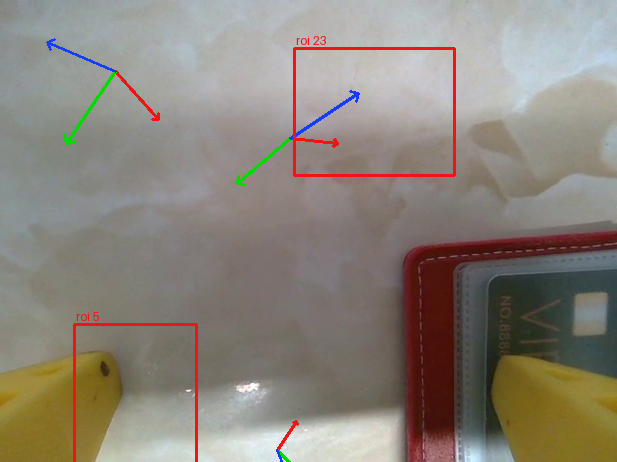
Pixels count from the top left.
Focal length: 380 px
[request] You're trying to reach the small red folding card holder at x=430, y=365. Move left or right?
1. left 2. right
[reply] 2
